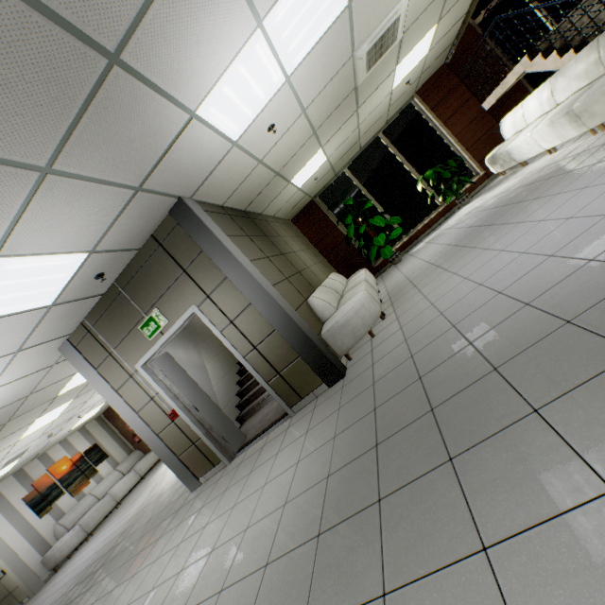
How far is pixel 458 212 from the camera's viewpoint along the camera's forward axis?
331 inches

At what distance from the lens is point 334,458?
8.49 ft

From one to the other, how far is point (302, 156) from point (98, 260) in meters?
4.20

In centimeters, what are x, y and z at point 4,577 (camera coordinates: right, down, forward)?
(-881, 811, 894)

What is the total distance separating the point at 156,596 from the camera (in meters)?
2.96

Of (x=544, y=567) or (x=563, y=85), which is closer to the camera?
(x=544, y=567)

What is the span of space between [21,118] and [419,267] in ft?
20.1

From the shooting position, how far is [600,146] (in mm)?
4062

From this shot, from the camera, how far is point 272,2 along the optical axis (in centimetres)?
265

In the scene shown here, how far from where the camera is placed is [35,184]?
7.92 feet

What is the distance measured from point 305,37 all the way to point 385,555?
15.0 ft

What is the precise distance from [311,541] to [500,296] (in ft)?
8.18

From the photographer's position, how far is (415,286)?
524 cm

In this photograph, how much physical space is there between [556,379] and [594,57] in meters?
5.82

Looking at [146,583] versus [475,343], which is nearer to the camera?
[475,343]

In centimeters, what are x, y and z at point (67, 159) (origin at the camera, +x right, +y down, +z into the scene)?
(-188, -115, 242)

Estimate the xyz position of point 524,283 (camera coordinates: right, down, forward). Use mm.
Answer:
(1925, -168, 2627)

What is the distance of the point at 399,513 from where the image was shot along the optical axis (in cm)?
163

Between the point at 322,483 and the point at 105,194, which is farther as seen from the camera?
the point at 105,194

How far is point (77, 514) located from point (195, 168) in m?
12.9

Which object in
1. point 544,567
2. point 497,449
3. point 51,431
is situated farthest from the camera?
point 51,431

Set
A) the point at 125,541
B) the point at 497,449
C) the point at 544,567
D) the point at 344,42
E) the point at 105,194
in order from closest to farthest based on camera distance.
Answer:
the point at 544,567 → the point at 497,449 → the point at 105,194 → the point at 344,42 → the point at 125,541

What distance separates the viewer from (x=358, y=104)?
6.10m
